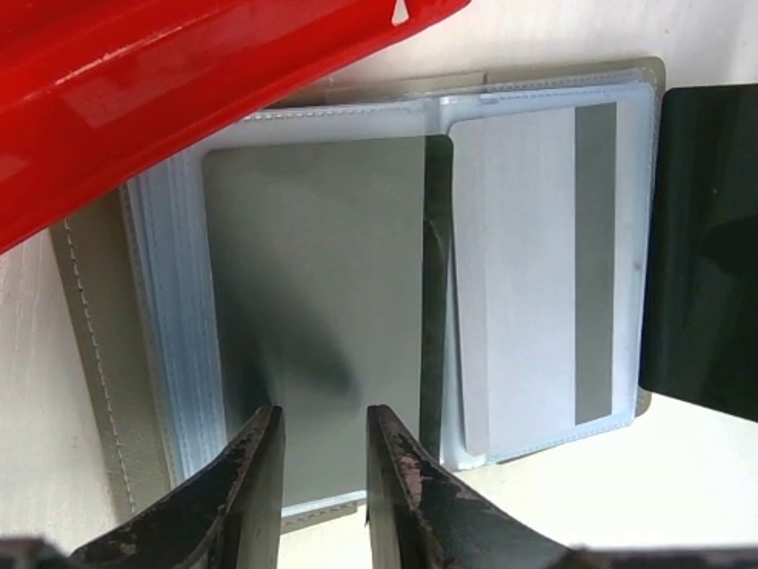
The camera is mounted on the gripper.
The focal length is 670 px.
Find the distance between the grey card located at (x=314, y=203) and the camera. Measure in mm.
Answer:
135 mm.
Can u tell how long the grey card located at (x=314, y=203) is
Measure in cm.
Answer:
8.2 cm.
